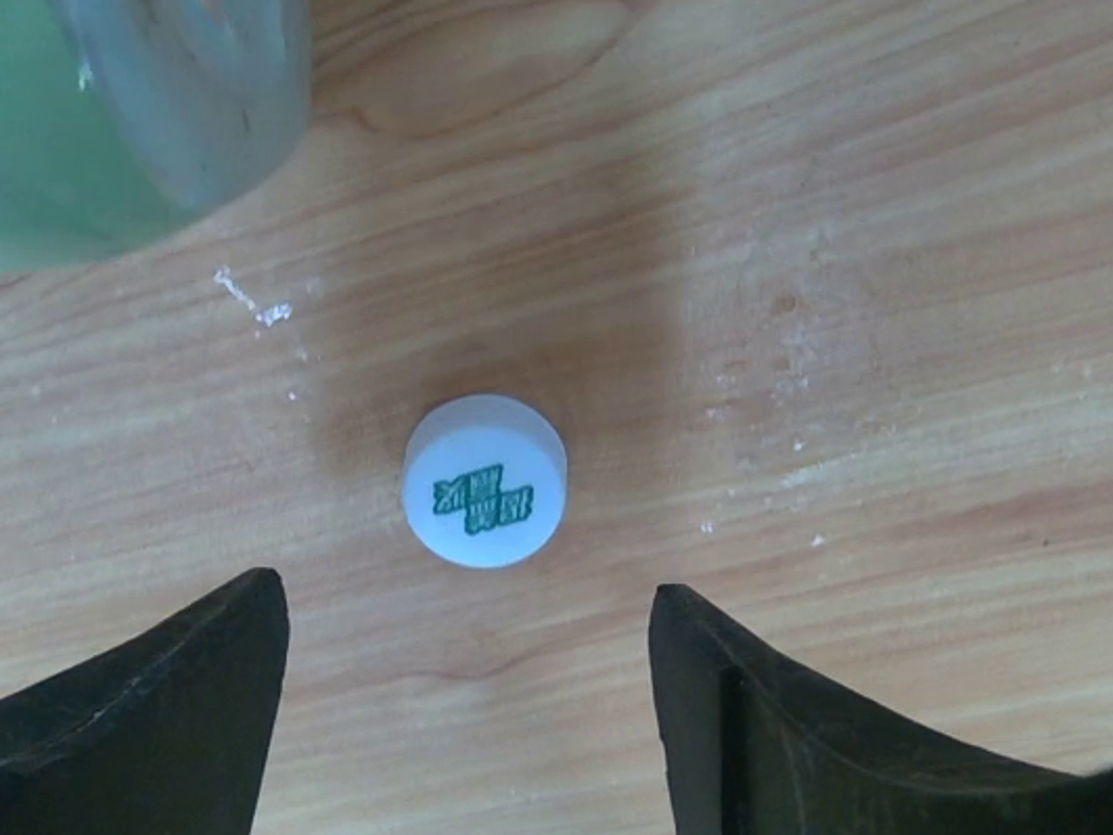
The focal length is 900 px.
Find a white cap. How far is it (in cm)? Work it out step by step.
Position in the image: (486, 467)
Edge pixels: (484, 394), (484, 568)
Apparent size = 568 − 394 = 174 px
Physical size ≈ 3.2 cm
Distance = focal length × physical size ÷ apparent size = 900 × 3.2 ÷ 174 = 16.6 cm
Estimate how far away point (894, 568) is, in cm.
17.8
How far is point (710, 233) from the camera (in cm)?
14.9
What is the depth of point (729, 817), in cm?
9.8
